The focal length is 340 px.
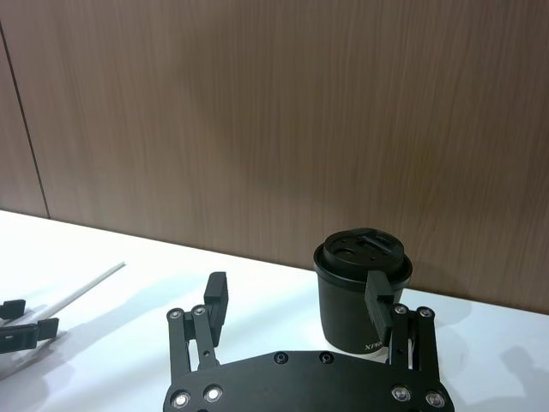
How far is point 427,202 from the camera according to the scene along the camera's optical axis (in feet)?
1.29

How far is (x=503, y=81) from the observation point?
1.074 ft

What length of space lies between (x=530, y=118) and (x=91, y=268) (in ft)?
1.83

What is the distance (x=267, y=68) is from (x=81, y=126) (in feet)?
1.05

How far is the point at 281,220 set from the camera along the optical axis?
46.5cm

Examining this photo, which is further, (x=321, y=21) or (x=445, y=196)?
(x=445, y=196)

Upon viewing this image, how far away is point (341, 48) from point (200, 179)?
25.4 centimetres

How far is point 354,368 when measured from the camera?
0.366 ft

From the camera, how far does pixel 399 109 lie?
36.7 centimetres

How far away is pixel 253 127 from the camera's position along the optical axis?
42.9 centimetres

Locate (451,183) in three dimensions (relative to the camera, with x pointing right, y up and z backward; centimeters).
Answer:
(19.7, 2.6, -37.7)

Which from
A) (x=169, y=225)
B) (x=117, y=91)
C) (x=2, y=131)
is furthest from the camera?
(x=2, y=131)

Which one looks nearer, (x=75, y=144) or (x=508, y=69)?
(x=508, y=69)

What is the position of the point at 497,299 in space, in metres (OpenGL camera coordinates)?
(0.270, -0.113, -0.406)

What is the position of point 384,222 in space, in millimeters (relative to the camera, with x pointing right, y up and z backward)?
(135, -20, -418)

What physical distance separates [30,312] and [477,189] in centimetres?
52.3

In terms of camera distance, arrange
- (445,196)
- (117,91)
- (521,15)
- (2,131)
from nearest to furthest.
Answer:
(521,15)
(445,196)
(117,91)
(2,131)

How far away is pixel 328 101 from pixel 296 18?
0.10 m

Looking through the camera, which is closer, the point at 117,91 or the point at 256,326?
the point at 256,326

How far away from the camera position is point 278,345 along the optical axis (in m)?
0.34

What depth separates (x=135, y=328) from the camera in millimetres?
361

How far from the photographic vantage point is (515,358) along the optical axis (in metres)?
0.33

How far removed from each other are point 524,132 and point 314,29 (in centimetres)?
24.2
